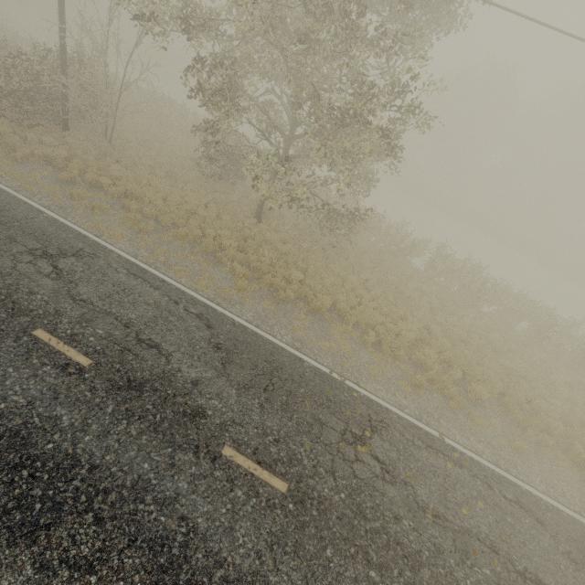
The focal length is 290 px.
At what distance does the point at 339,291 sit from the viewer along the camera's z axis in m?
12.9

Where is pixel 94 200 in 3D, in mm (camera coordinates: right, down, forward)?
(-8034, -3729, 11875)

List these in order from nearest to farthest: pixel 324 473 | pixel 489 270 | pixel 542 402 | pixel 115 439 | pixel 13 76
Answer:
pixel 115 439
pixel 324 473
pixel 542 402
pixel 13 76
pixel 489 270

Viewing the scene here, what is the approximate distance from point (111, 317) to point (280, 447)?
17.5 feet

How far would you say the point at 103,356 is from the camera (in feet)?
22.0

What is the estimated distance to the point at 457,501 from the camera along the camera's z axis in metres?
7.04

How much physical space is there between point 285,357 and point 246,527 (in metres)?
4.21

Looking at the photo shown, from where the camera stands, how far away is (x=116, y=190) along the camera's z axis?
41.3ft

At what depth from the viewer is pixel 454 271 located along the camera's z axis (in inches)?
697

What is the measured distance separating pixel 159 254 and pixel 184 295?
2509mm

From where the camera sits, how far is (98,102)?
17.1 m

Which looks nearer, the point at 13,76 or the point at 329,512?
the point at 329,512

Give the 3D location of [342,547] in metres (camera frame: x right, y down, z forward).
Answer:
(0.93, 4.76, 5.47)

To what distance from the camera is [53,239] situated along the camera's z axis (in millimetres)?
9047

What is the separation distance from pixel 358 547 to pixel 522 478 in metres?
6.23

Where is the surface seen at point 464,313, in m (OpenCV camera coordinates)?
(9.00, 1.07, 15.28)

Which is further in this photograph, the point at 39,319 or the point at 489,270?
the point at 489,270

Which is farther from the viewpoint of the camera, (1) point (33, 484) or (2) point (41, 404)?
(2) point (41, 404)

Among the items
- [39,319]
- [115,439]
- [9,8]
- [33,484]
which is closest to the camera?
[33,484]

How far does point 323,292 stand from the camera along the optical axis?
481 inches

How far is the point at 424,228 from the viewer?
29203 millimetres
